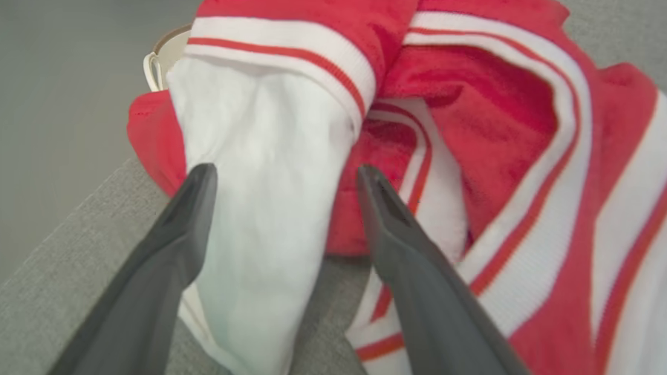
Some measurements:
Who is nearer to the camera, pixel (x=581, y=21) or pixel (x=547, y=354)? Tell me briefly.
Comparing pixel (x=581, y=21) and pixel (x=547, y=354), the smaller distance from the camera belongs to pixel (x=547, y=354).
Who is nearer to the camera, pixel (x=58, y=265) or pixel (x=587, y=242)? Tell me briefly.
Comparing pixel (x=58, y=265) and pixel (x=587, y=242), the smaller distance from the camera belongs to pixel (x=587, y=242).
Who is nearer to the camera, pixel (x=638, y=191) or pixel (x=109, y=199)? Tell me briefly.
Comparing pixel (x=638, y=191) and pixel (x=109, y=199), the smaller distance from the camera belongs to pixel (x=638, y=191).
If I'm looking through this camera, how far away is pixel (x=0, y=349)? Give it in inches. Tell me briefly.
From where the picture was taken, pixel (x=0, y=349) is about 5.3 inches away.
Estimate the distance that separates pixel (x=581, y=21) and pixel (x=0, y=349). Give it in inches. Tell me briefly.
Taking depth into account, pixel (x=581, y=21) and pixel (x=0, y=349) are 13.1 inches apart.
